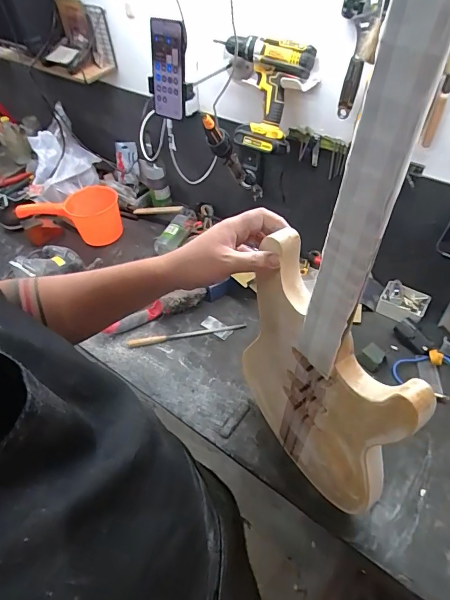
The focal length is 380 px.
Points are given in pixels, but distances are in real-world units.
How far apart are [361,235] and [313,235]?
0.711 metres

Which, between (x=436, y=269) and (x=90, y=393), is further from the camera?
(x=436, y=269)

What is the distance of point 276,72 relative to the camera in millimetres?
770

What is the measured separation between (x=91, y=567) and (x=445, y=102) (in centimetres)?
77.4

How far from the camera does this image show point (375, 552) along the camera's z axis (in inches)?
25.37

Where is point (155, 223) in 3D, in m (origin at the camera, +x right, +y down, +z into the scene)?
(-0.232, -0.255, 1.266)

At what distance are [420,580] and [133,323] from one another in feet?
2.525

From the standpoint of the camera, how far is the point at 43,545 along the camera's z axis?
200mm

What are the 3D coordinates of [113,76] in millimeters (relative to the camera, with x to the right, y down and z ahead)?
(-341, -684, 1164)

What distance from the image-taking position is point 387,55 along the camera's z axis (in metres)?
0.262

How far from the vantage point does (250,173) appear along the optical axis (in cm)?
103.1

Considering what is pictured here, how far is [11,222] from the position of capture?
4.122ft

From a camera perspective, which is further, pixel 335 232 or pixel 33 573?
pixel 335 232

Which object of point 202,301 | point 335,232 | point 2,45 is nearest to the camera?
point 335,232

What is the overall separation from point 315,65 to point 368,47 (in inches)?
9.44

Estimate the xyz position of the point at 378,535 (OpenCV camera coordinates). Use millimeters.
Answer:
(266, 408, 661)

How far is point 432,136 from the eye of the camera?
659mm

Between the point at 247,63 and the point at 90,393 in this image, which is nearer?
the point at 90,393

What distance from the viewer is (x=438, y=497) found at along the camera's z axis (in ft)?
2.223

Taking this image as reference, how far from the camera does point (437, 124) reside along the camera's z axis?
0.639 metres

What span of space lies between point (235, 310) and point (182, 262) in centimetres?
52.4

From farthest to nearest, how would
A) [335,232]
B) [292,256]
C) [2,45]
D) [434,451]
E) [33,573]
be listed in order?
[2,45] > [434,451] > [292,256] > [335,232] > [33,573]

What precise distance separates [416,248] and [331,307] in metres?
0.592
